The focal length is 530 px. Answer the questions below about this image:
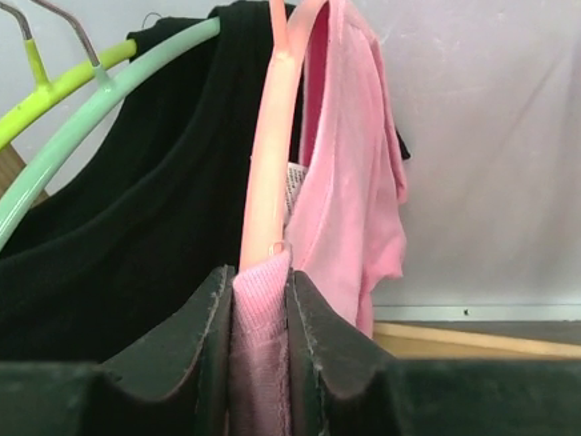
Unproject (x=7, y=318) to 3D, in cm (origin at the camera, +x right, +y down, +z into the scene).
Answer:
(-9.9, 3.5, 17.7)

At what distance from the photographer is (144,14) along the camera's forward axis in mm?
408

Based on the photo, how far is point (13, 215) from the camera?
0.178 meters

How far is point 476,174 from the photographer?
0.518 metres

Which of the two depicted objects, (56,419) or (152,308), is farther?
(152,308)

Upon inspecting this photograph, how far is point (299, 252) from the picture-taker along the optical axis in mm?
157

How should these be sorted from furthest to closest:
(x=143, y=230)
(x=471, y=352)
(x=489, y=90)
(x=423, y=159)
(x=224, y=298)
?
(x=471, y=352) > (x=423, y=159) > (x=489, y=90) > (x=143, y=230) > (x=224, y=298)

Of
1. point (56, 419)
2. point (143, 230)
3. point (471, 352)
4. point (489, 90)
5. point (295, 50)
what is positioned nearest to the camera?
point (56, 419)

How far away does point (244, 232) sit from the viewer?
0.137 meters

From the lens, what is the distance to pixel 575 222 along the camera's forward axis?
1.850 feet

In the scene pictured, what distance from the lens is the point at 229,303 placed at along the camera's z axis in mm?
116

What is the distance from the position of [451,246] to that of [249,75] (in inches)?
16.40

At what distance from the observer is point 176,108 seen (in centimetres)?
24.2

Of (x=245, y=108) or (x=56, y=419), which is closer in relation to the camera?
(x=56, y=419)

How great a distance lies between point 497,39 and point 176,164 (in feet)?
0.975

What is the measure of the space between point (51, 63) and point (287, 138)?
0.377 meters

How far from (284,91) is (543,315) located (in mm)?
626

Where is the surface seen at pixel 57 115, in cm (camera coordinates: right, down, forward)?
(-22.0, -9.7, 48.4)

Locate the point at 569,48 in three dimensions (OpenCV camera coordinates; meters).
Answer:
(0.216, -0.131, 0.412)

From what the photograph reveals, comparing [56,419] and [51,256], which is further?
[51,256]

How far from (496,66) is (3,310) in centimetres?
39.6

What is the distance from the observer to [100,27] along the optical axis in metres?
0.417

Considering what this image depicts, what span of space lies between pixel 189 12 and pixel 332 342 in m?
0.375
